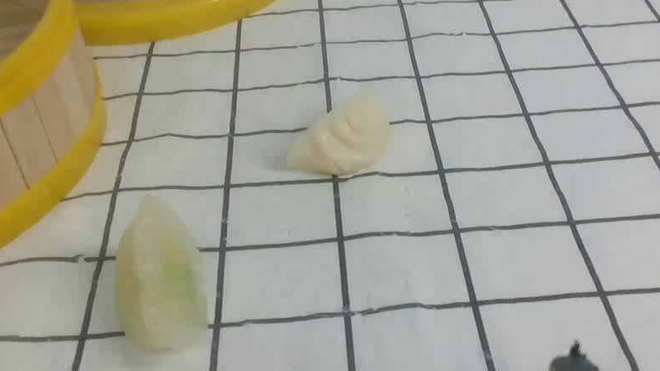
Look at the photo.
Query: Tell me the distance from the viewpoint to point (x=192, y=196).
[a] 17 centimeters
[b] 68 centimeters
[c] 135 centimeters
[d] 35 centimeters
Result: [d]
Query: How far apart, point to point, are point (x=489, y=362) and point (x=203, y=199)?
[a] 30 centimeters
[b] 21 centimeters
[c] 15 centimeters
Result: [c]
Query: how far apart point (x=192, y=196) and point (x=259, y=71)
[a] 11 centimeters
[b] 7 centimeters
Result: [a]
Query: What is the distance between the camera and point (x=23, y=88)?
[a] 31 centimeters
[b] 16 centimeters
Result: [a]
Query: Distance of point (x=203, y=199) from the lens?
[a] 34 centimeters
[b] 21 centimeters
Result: [a]
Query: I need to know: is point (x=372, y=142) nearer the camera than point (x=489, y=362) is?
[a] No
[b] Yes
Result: [a]
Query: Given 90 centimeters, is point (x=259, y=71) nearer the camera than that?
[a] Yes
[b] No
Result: [a]
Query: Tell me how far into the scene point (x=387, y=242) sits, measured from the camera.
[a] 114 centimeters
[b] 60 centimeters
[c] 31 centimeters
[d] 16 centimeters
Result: [c]
